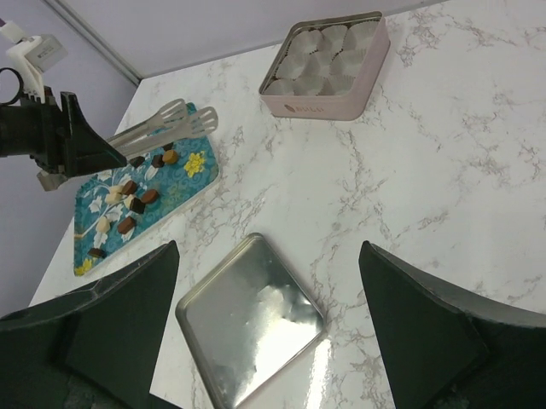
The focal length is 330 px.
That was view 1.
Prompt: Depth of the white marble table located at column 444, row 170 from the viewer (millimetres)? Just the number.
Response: 430

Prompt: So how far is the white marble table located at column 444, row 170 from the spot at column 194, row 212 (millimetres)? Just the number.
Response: 413

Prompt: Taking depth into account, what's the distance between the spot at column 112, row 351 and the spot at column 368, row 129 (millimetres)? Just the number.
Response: 492

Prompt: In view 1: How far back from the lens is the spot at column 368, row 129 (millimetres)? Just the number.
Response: 513

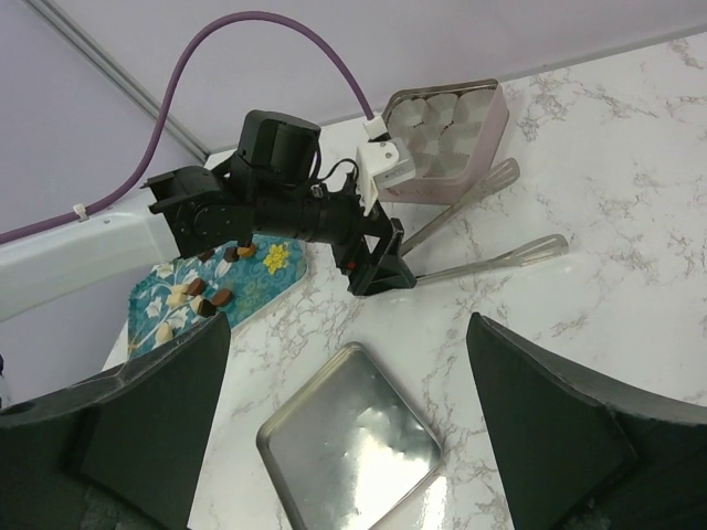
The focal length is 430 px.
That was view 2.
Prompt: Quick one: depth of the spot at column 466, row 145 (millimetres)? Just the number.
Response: 603

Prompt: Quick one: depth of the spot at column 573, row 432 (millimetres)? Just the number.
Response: 79

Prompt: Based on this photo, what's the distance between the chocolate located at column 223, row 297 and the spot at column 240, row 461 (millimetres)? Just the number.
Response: 262

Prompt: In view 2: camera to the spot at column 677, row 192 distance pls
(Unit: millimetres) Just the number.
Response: 455

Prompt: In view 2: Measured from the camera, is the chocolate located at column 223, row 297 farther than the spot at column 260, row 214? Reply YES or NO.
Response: YES.

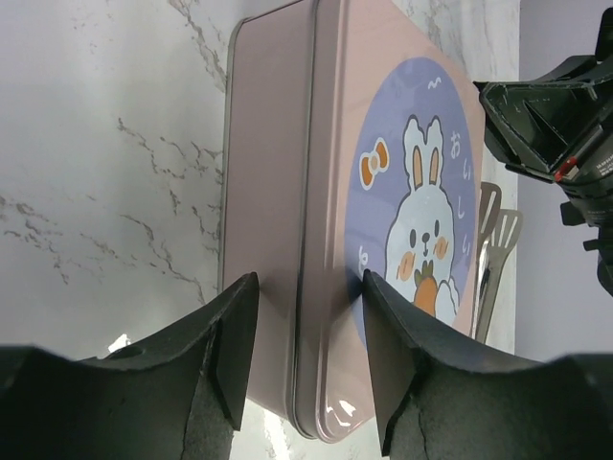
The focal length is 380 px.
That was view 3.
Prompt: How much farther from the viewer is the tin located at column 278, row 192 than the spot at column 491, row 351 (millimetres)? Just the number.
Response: 72

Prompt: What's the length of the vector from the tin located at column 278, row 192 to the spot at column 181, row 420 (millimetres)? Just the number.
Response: 94

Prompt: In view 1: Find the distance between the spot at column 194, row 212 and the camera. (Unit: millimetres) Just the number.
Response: 612

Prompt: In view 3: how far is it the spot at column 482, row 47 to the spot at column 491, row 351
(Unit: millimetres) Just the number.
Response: 469

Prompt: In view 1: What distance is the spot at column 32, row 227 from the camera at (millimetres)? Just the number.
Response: 791

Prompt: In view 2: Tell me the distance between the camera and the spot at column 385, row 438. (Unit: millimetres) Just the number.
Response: 473

